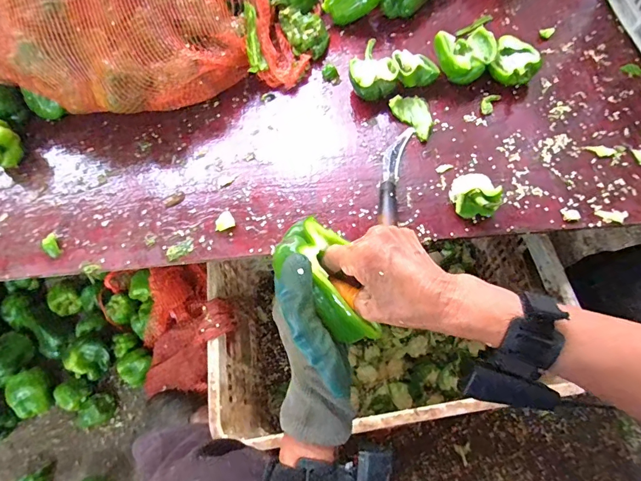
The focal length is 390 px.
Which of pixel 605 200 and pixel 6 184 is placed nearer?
pixel 605 200

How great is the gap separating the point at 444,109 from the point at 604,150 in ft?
0.76

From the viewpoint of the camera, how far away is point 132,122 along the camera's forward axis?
659mm

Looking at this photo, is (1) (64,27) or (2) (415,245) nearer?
(2) (415,245)

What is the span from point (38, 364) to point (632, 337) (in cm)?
94.2

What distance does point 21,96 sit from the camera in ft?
2.14

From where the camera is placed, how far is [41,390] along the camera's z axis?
769 mm

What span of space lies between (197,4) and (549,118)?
0.56 m

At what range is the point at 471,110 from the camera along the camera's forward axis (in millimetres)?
599

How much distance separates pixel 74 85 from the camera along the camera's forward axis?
1.885 ft

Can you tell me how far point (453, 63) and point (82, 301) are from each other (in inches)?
33.69

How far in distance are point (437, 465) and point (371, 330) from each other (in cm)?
52.4

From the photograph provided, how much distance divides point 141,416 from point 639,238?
1.12 m

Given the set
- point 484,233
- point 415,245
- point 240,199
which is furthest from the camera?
point 240,199

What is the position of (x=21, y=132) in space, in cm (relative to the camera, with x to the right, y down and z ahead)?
(-51.6, -18.7, 67.0)

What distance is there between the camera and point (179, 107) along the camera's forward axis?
2.098 ft

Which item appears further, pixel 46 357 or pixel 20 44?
pixel 46 357

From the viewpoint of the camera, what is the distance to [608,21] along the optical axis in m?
0.67

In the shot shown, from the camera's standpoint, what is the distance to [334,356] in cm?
31.4

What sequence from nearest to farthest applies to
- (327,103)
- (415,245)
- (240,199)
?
(415,245), (240,199), (327,103)

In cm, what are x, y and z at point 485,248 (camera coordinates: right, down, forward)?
(32.8, 1.7, 77.3)

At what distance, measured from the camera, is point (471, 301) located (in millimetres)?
298

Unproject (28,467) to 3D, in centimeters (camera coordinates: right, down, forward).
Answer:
(-55.0, 42.8, 73.0)
